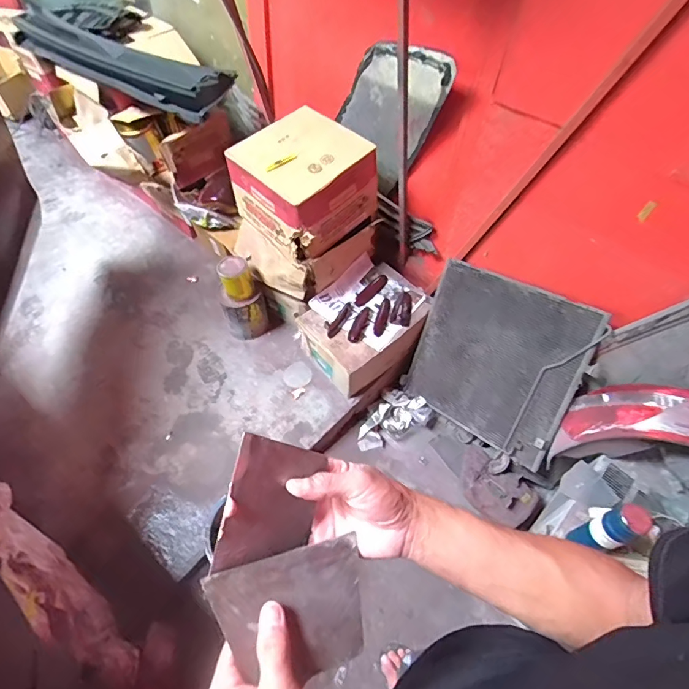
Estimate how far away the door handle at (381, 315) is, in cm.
159.6
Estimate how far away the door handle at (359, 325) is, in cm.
157.3
